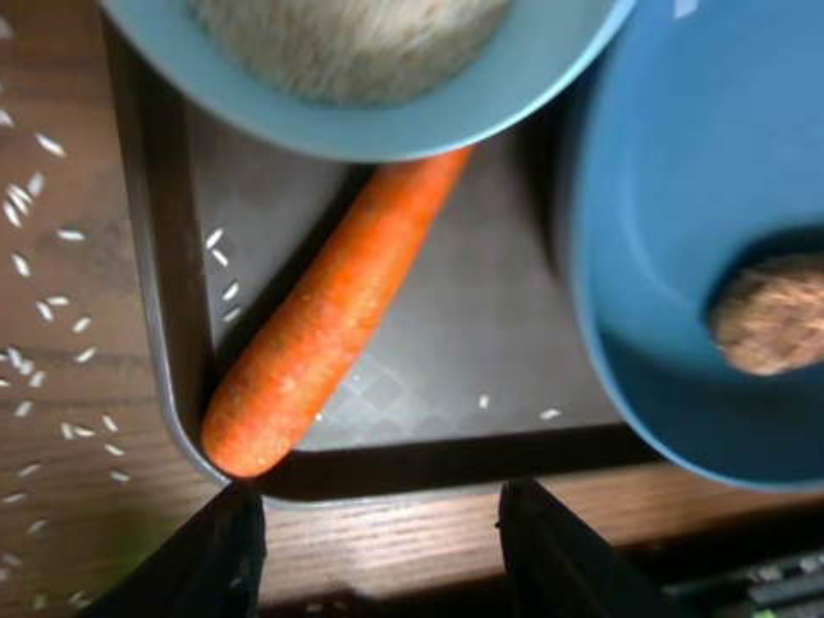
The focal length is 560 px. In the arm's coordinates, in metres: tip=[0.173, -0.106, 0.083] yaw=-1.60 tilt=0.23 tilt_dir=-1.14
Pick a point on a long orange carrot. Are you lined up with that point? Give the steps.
Long orange carrot: at (273, 392)
Where the gripper would land: (330, 342)
Offset right in the picture ~ -0.017 m
Offset up in the picture ~ -0.014 m
Picture right, in the arm's axes = (cos(yaw), sin(yaw)) = (cos(-1.60), sin(-1.60)) = (-0.029, -1.000)
Picture up, in the arm's axes = (-sin(yaw), cos(yaw)) = (1.000, -0.029)
Move = offset right * picture right + offset up * picture up = -0.017 * (-0.029, -1.000) + (-0.014) * (1.000, -0.029) = (-0.014, 0.017) m
Target = tip + move = (0.173, -0.106) + (-0.014, 0.017) = (0.159, -0.089) m
Distance to move = sqrt((-0.014)**2 + 0.017**2) = 0.022 m
Lined up (within 0.02 m)? 0.022 >= 0.02, so no
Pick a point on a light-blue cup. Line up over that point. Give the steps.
Light-blue cup: at (553, 36)
Where the gripper would land: (330, 342)
Offset right in the picture ~ 0.053 m
Offset up in the picture ~ 0.080 m
Picture right, in the arm's axes = (cos(yaw), sin(yaw)) = (cos(-1.60), sin(-1.60)) = (-0.029, -1.000)
Picture up, in the arm's axes = (-sin(yaw), cos(yaw)) = (1.000, -0.029)
Move = offset right * picture right + offset up * picture up = 0.053 * (-0.029, -1.000) + 0.080 * (1.000, -0.029) = (0.078, -0.055) m
Target = tip + move = (0.173, -0.106) + (0.078, -0.055) = (0.251, -0.161) m
Distance to move = sqrt(0.078**2 + (-0.055)**2) = 0.095 m
Lined up to begin with (within 0.02 m)? 0.095 >= 0.02, so no
